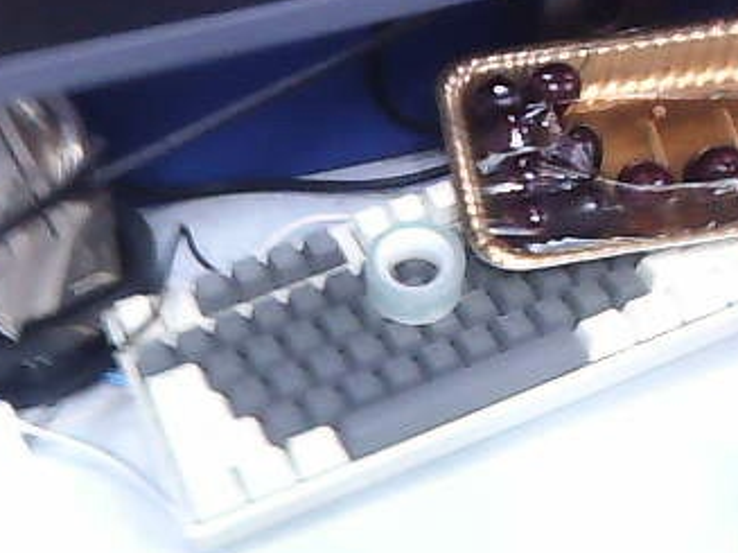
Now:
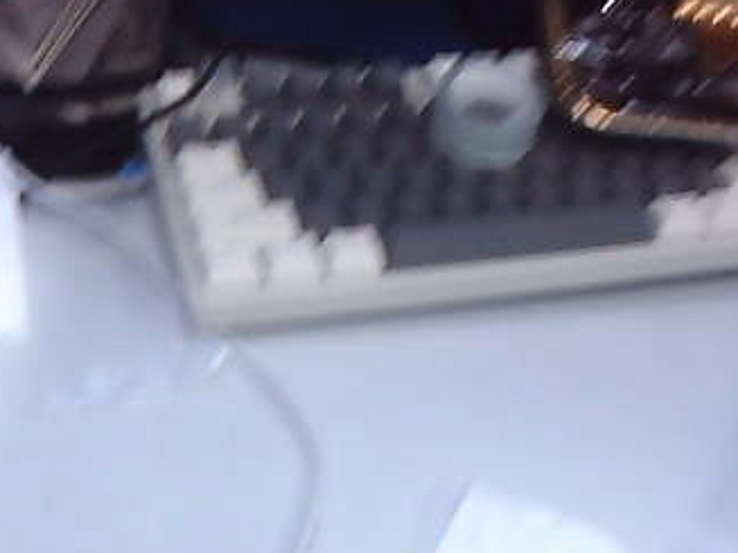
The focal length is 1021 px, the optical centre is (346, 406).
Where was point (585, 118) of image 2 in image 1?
[504, 261]
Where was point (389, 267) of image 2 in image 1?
[352, 459]
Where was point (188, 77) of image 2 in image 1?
[143, 305]
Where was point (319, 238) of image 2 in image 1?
[284, 449]
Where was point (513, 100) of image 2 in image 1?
[435, 255]
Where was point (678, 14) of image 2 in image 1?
[580, 103]
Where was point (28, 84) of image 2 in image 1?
[10, 330]
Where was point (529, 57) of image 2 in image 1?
[446, 192]
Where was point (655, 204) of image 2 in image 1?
[583, 328]
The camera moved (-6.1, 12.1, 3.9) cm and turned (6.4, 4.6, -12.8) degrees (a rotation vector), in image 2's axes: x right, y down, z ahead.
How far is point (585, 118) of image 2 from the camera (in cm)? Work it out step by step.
Match in image 1: (504, 261)
Lens distortion: small
Without the rotation = (504, 261) rotated by (-6.4, -4.6, 12.8) degrees = (436, 405)
Shift in y = 405 - 118 = 287 px
Pixels from centre = 405 - 406 = -1 px
Depth = (focal length · move down - pixels from centre · move ahead) / shift = (1021 · 12.1 - (-1) · 3.9) / 287 = (12354.1 - (-3.9)) / 287 = 12358 / 287 = 43.1 cm
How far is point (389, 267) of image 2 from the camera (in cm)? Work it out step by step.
Match in image 1: (352, 459)
Lens distortion: small
Without the rotation = (352, 459) rotated by (-6.4, -4.6, 12.8) degrees = (245, 565)
Shift in y = 565 - 267 = 298 px
Pixels from centre = 565 - 406 = 159 px
Depth = (focal length · move down - pixels from centre · move ahead) / shift = (1021 · 12.1 - 159 · 3.9) / 298 = (12354.1 - 620.1) / 298 = 11734 / 298 = 39.4 cm
